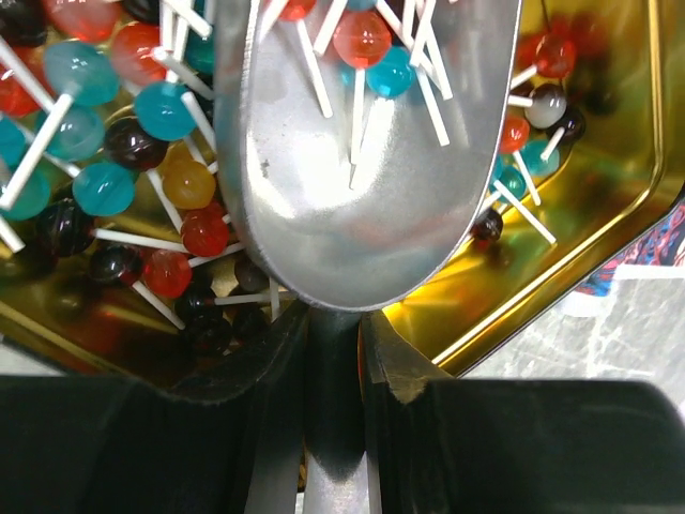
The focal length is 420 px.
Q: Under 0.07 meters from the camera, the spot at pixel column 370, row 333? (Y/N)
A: N
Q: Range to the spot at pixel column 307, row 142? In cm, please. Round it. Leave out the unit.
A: 11
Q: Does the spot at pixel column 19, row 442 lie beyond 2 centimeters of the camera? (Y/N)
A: Y
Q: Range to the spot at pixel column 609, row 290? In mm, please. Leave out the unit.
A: 260
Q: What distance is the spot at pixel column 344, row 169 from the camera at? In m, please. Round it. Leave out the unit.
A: 0.12
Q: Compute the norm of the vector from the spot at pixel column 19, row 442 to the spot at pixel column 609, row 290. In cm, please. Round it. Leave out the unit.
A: 29
